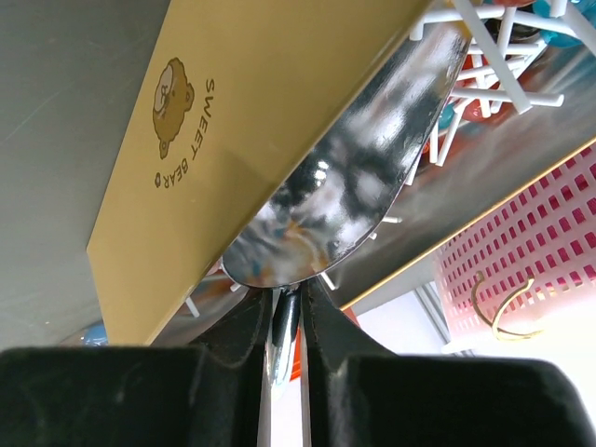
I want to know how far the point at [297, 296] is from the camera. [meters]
Seen from the camera, the point at [297, 296] lies at a depth of 0.111 m.
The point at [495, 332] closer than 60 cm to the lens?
Yes.
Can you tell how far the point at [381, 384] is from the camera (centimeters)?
In this image, the depth of the point at [381, 384] is roughly 3.1 cm.
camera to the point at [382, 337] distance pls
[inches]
The point at [382, 337] lies at roughly 29.8 in from the camera.
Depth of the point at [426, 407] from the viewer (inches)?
In this image, the depth of the point at [426, 407] is roughly 1.2 in.
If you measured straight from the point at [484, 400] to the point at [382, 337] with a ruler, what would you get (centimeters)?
The segment joining the point at [484, 400] and the point at [382, 337] has a length of 77.5 cm.
